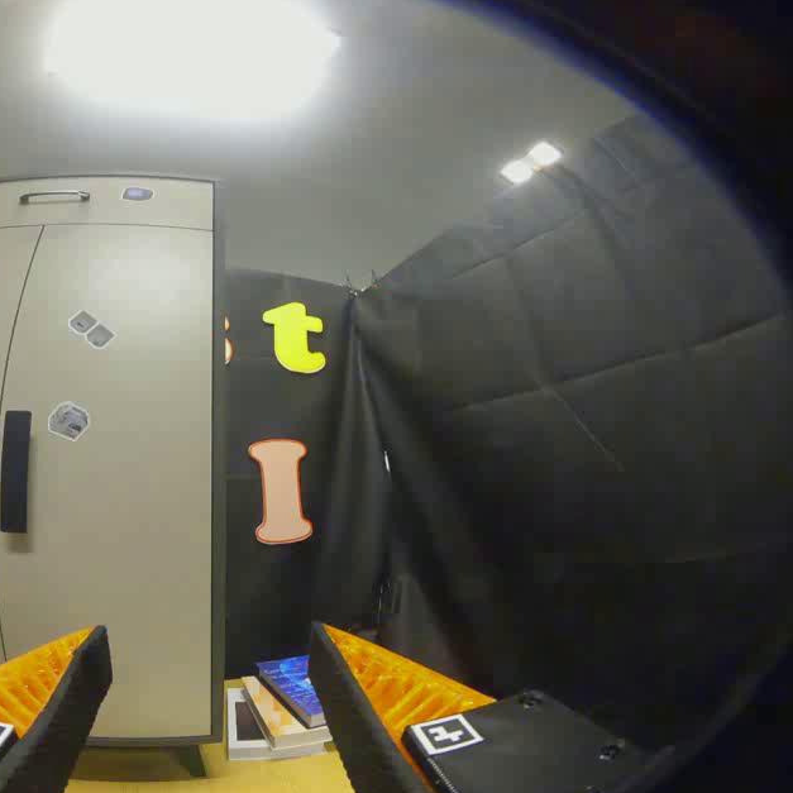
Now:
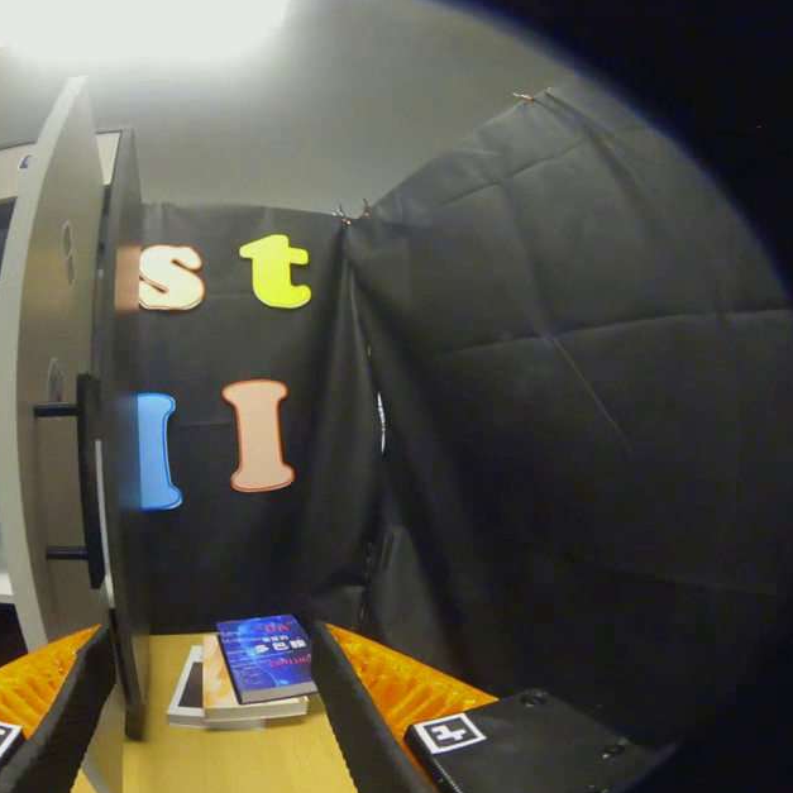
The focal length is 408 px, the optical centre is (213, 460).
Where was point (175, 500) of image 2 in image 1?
hidden
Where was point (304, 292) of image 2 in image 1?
[319, 359]
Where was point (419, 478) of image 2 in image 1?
[430, 523]
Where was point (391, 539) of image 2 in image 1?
[400, 586]
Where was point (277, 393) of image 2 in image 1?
[297, 452]
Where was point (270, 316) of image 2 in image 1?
[289, 379]
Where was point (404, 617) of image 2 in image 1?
[417, 651]
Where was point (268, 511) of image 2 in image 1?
[289, 563]
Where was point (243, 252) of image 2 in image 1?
[266, 317]
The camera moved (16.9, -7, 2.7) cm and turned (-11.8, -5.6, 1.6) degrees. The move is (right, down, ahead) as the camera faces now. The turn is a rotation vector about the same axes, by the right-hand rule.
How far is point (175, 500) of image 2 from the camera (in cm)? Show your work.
In image 1: hidden, so can't triangulate
Depth by eye: about 99.5 cm
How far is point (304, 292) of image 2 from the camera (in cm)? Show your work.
In image 1: (319, 359)
Lens distortion: too large to triangulate
Depth by eye: about 105.1 cm
